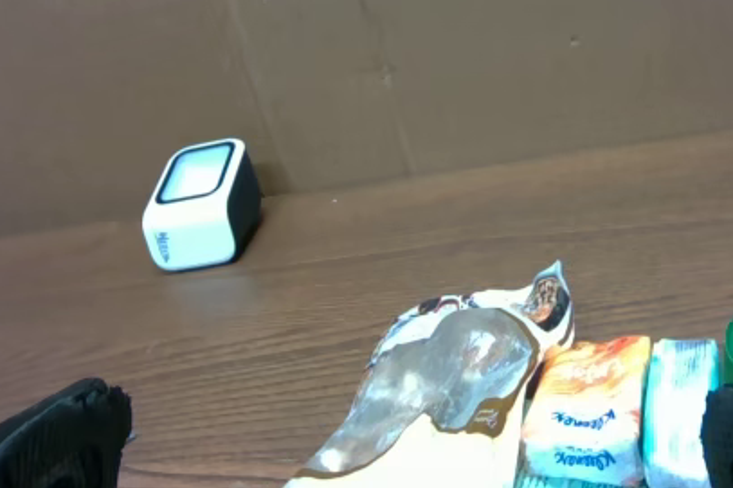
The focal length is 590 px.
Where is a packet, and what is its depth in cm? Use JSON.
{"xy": [584, 416], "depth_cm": 24.9}
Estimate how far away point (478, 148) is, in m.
0.634
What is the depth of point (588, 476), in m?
0.239
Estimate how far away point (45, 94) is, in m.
0.702
